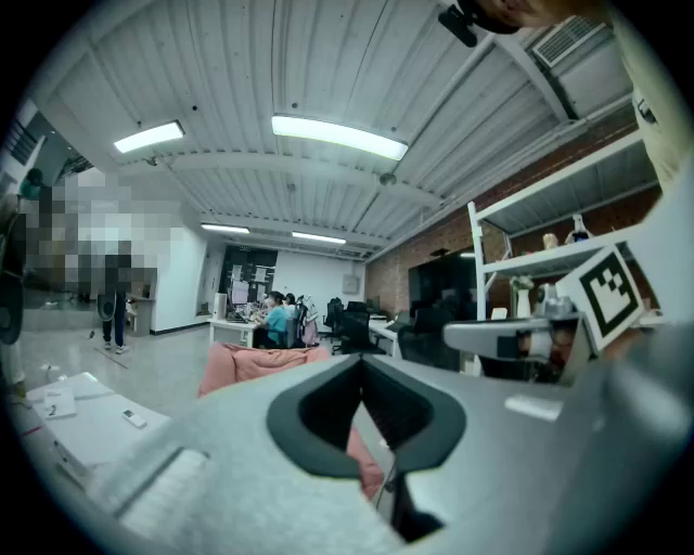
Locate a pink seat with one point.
(255, 364)

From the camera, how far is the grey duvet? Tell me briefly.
I don't see any grey duvet in this image.

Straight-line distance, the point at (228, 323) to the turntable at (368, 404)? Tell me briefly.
I can't tell, because I don't see any turntable.

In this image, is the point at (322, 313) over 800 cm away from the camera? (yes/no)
no

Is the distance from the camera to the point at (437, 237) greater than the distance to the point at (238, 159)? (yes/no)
yes

